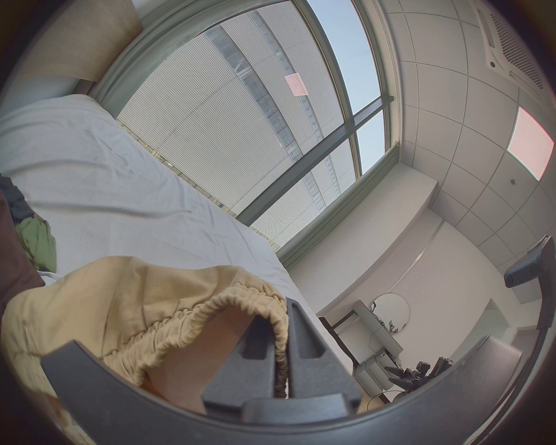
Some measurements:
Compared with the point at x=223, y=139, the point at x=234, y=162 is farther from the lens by 16 cm.
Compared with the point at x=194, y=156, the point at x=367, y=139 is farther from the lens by 75 cm.
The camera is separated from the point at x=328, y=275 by 188 cm.
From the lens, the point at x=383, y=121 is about 169 cm away.
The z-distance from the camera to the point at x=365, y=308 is 177 cm.
